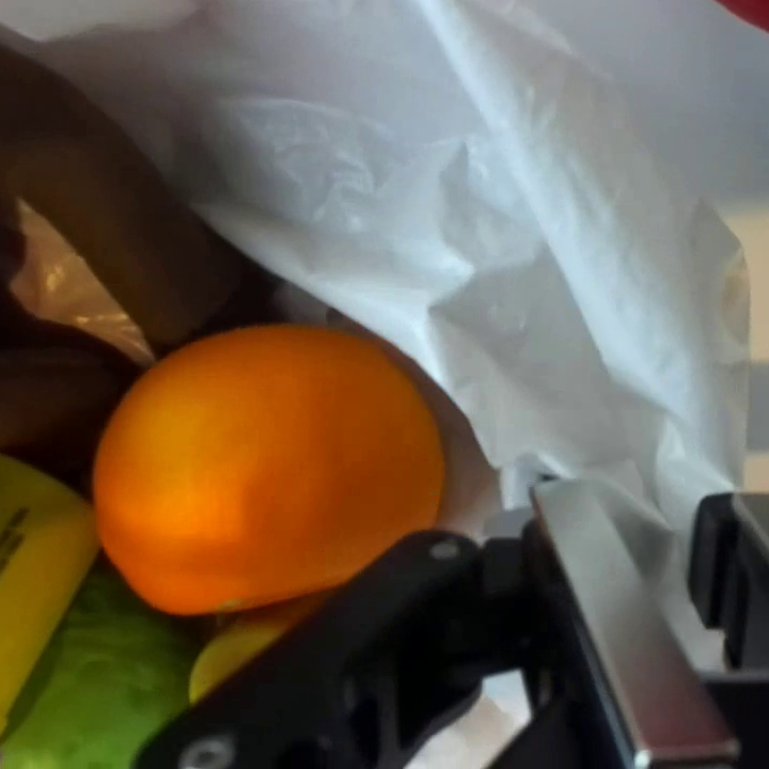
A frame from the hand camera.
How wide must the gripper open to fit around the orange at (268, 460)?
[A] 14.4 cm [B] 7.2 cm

B

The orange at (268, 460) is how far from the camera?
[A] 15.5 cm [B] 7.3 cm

A

